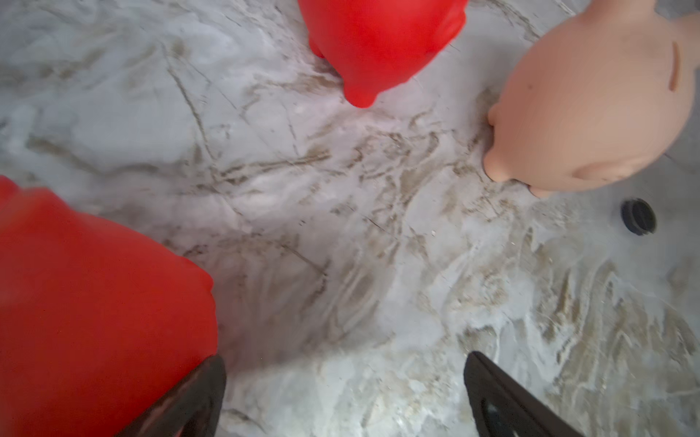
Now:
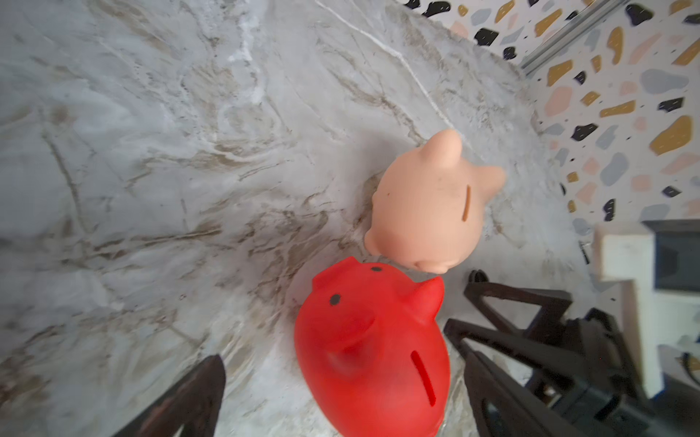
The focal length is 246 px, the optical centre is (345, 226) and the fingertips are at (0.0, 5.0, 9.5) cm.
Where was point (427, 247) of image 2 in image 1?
[602, 142]
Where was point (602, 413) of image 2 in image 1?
out of view
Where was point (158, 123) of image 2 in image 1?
[259, 48]
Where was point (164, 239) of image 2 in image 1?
[279, 164]
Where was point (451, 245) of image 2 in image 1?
[648, 131]
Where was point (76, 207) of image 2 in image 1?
[202, 135]
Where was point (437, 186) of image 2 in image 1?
[623, 48]
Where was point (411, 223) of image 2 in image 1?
[573, 115]
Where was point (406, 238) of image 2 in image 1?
[561, 139]
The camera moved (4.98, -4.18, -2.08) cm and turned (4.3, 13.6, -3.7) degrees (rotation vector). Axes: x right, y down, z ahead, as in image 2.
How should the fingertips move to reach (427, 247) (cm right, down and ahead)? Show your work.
Same point in image 1: (602, 142)
Lens distortion: small
With the camera's turn undone = (602, 142) rotated by (-4.3, -13.6, 3.7) degrees = (503, 187)
Parallax in x = 503 - 427 = 76 px
Pixels from centre = 503 - 345 = 158 px
Depth = (focal length * move right - pixels from centre * move ahead) / parallax = (246 * 4.98 - 158 * (-2.08)) / 76 = (1225.08 - (-328.64)) / 76 = 1553.72 / 76 = 20.4 cm
Right of the camera: about 6.8 cm
Down from the camera: about 1.6 cm
From the fingertips = (right, down, depth) - fingertips = (6.8, 1.6, 20.4) - (0.0, 5.0, 9.5) = (6.8, -3.4, 10.9) cm
Between the fingers? no
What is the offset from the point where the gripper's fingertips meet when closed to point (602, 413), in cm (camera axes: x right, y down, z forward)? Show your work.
Same point in image 1: out of view, so can't triangulate
Depth: about 13.5 cm
Right of the camera: about 14.1 cm
Down from the camera: about 9.6 cm
From the fingertips = (right, down, depth) - fingertips = (14.1, 9.6, 13.5) - (0.0, 5.0, 9.5) = (14.1, 4.6, 4.0) cm
Between the fingers? no
